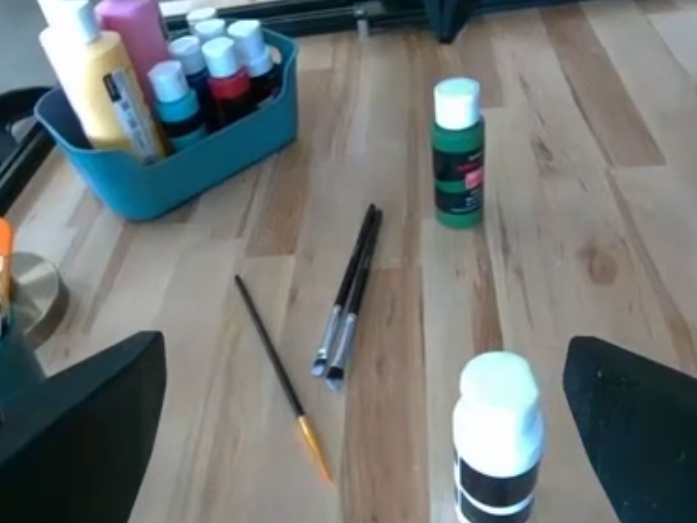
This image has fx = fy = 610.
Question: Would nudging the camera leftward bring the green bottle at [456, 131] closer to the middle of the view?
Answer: no

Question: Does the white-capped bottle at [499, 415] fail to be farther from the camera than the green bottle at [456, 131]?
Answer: yes

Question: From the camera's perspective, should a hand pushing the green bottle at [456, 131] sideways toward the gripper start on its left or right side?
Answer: right

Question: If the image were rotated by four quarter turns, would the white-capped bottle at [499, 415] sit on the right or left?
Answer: right

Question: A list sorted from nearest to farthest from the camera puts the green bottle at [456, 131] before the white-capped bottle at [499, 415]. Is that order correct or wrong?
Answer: wrong

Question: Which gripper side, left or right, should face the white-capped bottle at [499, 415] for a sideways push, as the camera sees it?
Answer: right

